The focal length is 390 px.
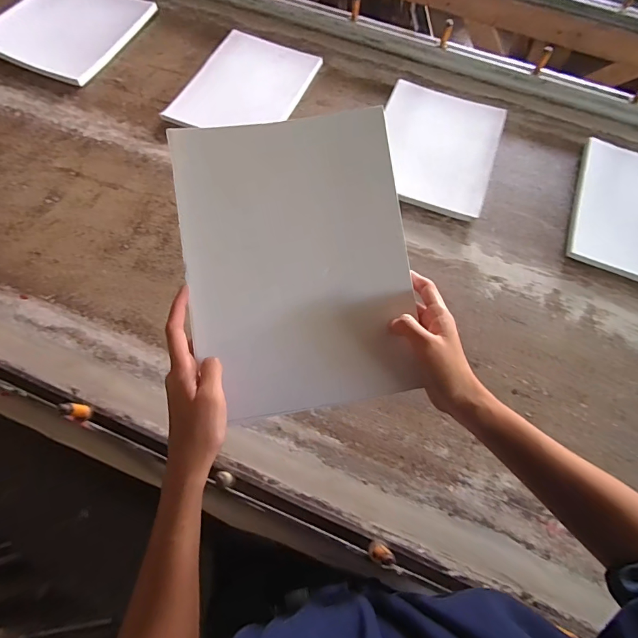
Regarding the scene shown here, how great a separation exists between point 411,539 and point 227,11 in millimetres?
1038

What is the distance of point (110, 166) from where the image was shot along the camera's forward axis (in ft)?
2.170

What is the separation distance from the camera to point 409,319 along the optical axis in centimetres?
34.1

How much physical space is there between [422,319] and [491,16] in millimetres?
1231

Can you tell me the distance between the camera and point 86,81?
0.740 metres

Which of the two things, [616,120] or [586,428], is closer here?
[586,428]

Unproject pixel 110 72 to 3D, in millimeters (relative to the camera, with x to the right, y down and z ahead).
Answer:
(-405, -478, 757)

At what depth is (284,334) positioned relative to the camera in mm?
366

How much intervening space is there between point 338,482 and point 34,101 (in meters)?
0.845

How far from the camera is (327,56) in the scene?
2.645ft

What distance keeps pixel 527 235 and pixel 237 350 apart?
537 millimetres

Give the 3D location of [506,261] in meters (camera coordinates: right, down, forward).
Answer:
(0.297, -0.092, 0.620)

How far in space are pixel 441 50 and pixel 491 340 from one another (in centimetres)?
59.9

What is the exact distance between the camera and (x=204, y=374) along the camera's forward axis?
0.319 meters

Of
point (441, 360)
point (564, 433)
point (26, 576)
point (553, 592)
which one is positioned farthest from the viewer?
point (26, 576)

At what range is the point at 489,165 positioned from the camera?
68.7 centimetres

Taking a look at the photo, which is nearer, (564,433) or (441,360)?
(441,360)

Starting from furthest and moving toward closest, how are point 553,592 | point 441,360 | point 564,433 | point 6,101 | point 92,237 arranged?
point 6,101
point 92,237
point 564,433
point 553,592
point 441,360

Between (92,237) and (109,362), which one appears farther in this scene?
(92,237)

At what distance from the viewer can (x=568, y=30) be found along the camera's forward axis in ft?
3.609

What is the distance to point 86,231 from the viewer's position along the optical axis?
610 mm

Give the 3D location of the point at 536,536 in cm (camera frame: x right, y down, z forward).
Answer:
(26.2, 26.2, 47.1)

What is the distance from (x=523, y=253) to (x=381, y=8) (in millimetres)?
950
